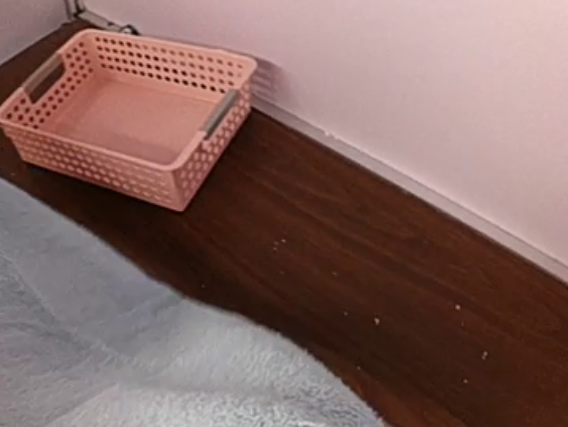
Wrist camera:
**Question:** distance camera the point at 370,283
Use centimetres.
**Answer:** 55.0 centimetres

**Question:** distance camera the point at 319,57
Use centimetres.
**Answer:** 63.4 centimetres

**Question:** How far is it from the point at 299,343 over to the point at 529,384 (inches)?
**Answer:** 9.0 inches

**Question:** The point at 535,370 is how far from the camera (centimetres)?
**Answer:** 47.5 centimetres

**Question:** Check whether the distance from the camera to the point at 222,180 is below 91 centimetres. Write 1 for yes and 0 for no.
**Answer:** 1

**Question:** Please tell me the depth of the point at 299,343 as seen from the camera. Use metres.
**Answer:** 0.511 metres

